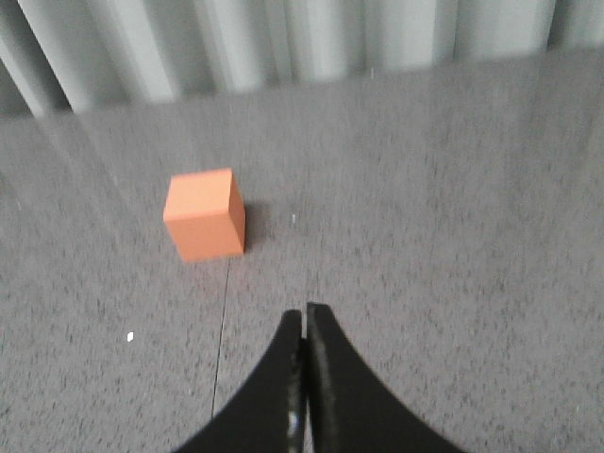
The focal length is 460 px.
More than 16 cm wide: is that true of the orange block? Reply YES or NO.
NO.
